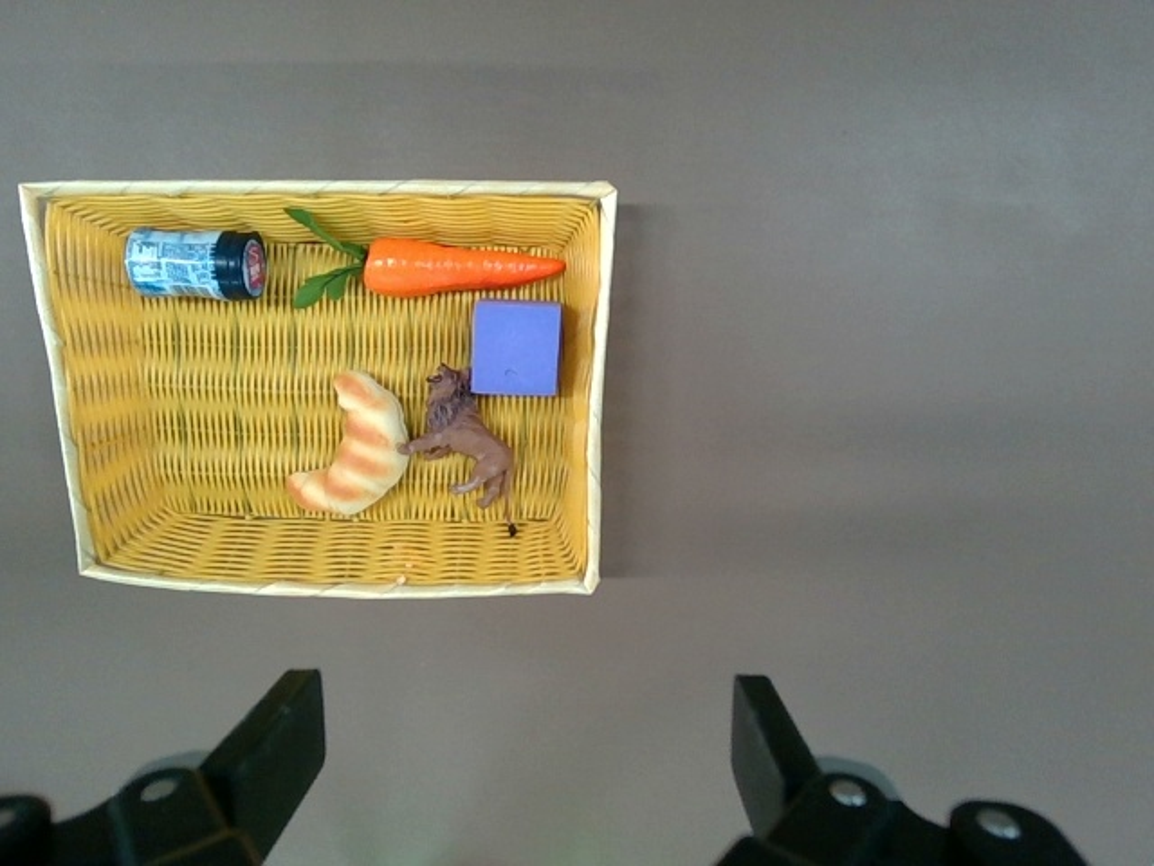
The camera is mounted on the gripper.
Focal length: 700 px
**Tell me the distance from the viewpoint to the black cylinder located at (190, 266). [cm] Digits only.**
47.6

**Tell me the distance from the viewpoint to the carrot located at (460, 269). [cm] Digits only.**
50.2

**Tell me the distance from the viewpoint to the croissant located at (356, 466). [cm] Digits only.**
52.3

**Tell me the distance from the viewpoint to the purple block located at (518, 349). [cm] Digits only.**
48.3

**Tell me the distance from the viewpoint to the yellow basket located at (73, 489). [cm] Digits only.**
50.4

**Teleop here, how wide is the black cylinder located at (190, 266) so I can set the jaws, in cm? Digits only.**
4.6

